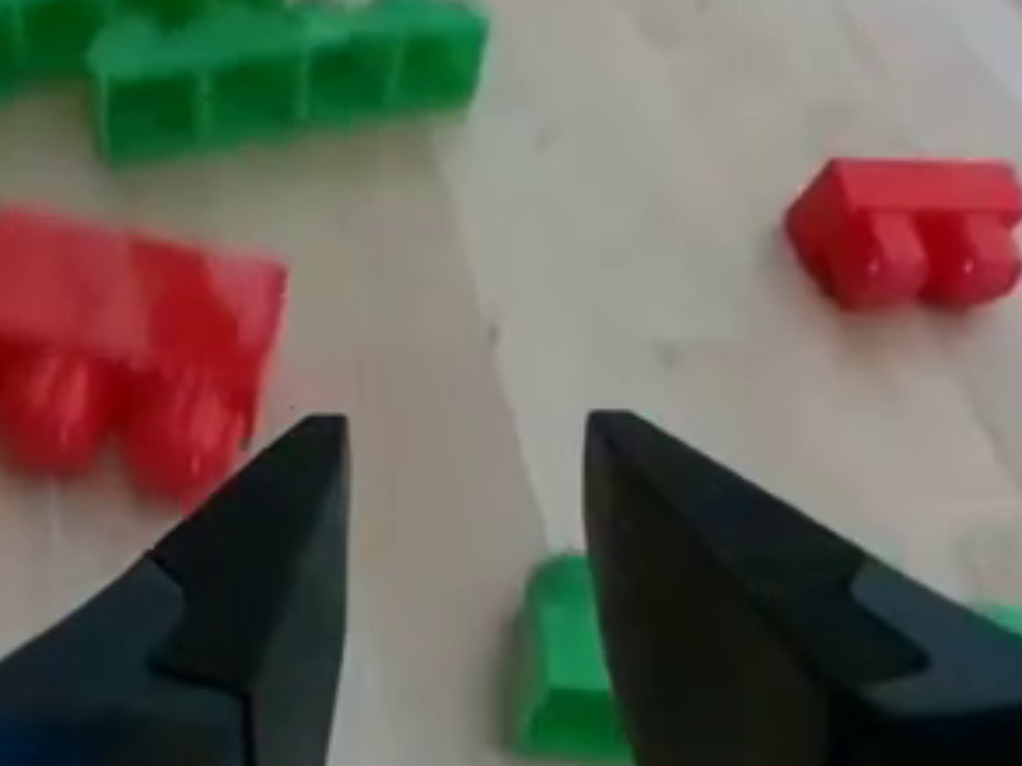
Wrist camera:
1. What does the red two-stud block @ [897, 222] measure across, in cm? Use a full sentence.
A grasp on the red two-stud block @ [897, 222] requires a jaw opening of about 4.3 cm.
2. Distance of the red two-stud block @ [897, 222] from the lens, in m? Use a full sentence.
The red two-stud block @ [897, 222] is at a depth of 0.331 m.
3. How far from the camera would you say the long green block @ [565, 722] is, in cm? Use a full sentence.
The z-distance from the camera to the long green block @ [565, 722] is 24.2 cm.
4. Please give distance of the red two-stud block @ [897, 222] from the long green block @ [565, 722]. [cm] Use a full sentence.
The direct distance between the red two-stud block @ [897, 222] and the long green block @ [565, 722] works out to 18.2 cm.
